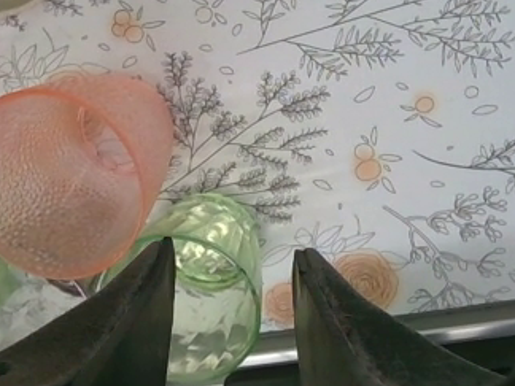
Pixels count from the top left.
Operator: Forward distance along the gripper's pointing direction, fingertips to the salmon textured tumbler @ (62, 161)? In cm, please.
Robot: About 12.5 centimetres
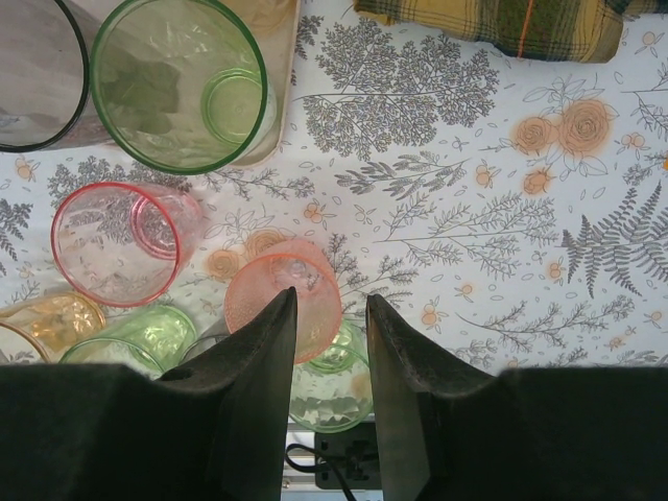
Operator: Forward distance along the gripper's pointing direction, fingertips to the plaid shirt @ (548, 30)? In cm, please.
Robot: About 22.8 centimetres
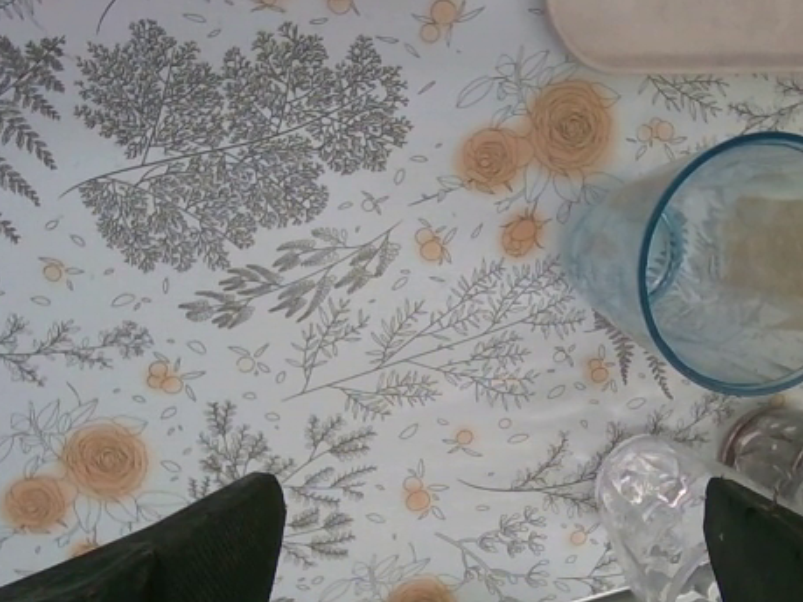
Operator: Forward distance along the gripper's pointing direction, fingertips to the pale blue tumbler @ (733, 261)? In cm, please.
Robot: About 17.7 centimetres
